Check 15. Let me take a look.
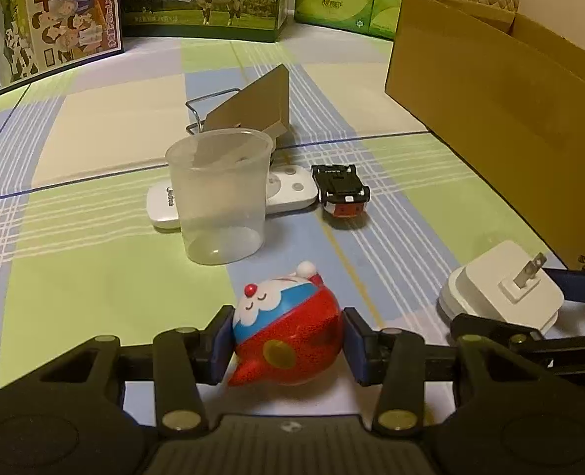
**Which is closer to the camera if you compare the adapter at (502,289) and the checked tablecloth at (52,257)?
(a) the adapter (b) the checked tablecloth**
(a) the adapter

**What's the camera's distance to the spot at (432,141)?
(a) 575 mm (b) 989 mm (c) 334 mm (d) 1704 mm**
(c) 334 mm

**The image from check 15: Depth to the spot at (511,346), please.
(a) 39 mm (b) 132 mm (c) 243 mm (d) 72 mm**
(b) 132 mm

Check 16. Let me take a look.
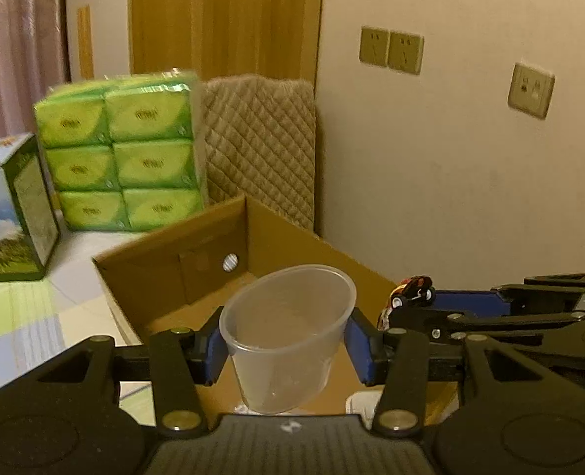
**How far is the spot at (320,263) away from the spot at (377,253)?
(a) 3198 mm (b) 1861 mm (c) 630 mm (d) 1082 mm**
(c) 630 mm

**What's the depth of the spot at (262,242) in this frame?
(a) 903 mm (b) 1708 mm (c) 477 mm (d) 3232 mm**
(c) 477 mm

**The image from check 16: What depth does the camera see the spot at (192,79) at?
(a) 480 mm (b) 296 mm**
(a) 480 mm

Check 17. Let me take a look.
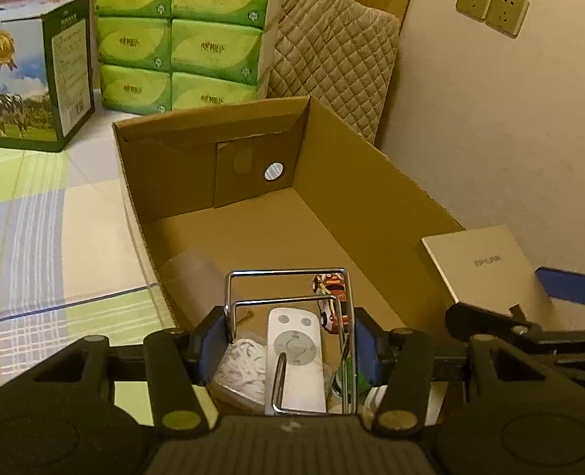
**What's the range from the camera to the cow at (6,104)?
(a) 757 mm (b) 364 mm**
(b) 364 mm

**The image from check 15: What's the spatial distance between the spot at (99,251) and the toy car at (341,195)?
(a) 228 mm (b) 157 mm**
(b) 157 mm

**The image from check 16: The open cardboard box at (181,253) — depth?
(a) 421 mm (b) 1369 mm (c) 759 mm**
(a) 421 mm

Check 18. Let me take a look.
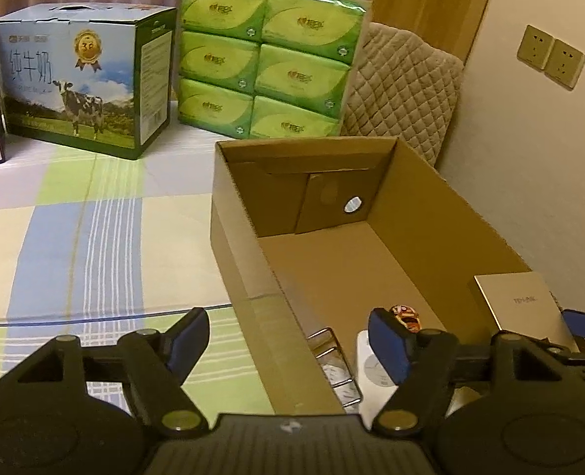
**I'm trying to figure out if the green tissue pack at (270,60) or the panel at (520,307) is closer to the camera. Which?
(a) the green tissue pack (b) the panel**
(b) the panel

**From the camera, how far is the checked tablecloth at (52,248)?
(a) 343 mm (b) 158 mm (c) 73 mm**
(a) 343 mm

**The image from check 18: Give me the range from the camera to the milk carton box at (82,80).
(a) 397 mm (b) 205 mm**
(a) 397 mm

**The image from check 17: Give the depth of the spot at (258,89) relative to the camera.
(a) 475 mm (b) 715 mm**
(a) 475 mm

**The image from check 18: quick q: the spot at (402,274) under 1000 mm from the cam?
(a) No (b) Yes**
(b) Yes

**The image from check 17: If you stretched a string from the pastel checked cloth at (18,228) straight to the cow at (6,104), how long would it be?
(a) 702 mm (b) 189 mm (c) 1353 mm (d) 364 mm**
(b) 189 mm

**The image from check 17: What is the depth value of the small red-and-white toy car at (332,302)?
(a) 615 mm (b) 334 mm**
(b) 334 mm

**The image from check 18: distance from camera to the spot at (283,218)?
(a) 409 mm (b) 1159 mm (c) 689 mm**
(a) 409 mm

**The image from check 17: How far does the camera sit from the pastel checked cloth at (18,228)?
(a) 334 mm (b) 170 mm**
(a) 334 mm

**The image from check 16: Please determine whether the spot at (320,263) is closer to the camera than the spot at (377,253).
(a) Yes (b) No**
(a) Yes

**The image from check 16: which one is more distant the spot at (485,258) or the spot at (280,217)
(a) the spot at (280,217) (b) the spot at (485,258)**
(b) the spot at (485,258)

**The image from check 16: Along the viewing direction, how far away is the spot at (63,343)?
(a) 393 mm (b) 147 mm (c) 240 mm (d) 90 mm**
(a) 393 mm

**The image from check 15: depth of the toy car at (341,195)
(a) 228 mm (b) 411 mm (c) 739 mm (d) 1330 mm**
(a) 228 mm

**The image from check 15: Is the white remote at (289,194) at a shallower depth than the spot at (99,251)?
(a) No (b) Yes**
(a) No

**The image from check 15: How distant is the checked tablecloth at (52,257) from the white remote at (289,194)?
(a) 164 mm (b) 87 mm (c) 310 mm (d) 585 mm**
(a) 164 mm

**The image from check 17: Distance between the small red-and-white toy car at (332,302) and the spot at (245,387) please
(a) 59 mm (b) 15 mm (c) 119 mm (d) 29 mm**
(c) 119 mm

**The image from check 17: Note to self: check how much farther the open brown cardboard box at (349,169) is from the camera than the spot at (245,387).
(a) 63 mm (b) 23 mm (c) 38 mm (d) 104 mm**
(d) 104 mm

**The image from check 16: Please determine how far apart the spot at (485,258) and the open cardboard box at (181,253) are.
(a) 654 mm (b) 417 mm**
(a) 654 mm

